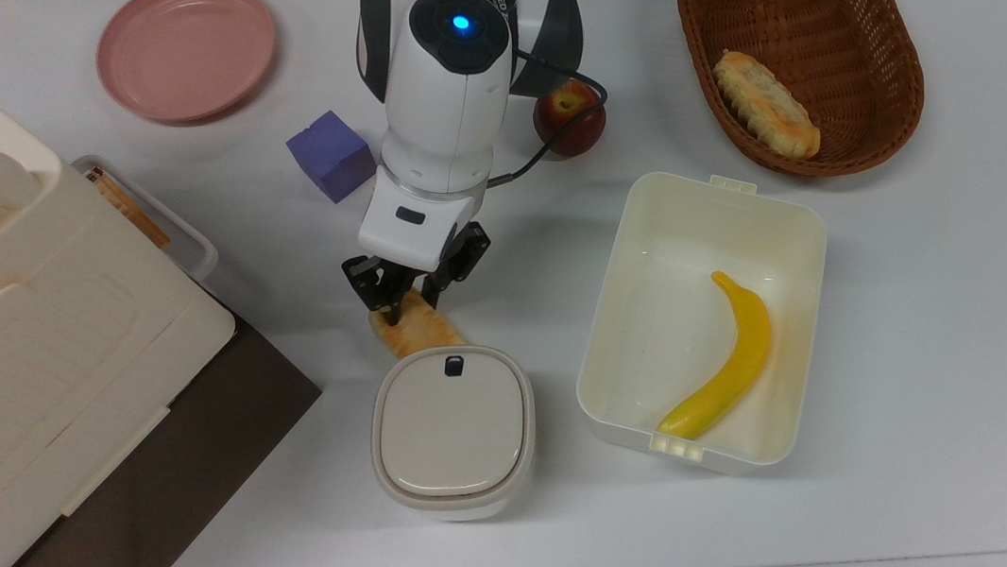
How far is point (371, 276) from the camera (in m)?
0.75
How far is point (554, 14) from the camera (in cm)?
67.1
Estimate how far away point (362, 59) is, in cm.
64.6
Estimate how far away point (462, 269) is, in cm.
81.2
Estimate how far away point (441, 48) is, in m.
0.56
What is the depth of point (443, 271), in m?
0.79
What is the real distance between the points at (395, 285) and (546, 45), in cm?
26.5
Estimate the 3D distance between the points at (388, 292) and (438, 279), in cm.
4.8
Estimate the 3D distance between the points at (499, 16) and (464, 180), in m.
0.13
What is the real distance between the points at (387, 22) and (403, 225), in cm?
15.1
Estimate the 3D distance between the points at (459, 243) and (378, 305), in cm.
11.2
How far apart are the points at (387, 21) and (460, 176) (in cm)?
12.5
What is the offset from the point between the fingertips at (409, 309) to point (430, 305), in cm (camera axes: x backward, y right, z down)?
-0.3, 2.0, -0.3
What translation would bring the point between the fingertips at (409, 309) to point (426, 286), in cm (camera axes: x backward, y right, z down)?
0.2, 1.7, -2.3
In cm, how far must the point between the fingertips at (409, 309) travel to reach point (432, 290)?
3.5
